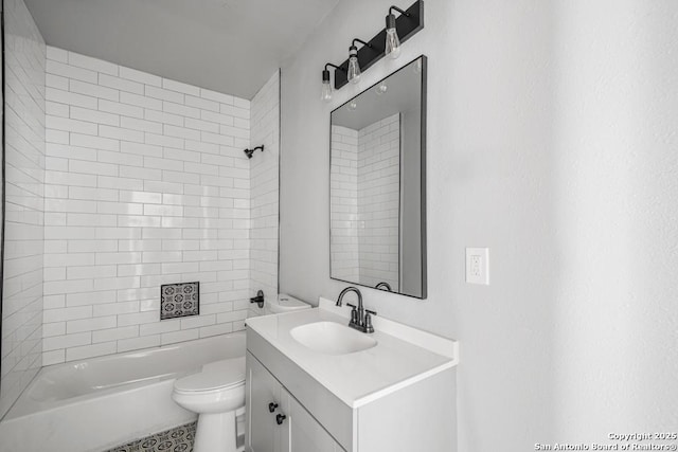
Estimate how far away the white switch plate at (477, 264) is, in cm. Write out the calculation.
Endpoints: (477, 247), (477, 284)
Actual span ≈ 12.4 cm
Span in the image = 284 - 247 = 37 px
Focal length ≈ 310 px
Depth = focal length · actual span / span in the image = 310 · 12.4 / 37 = 103.9 cm
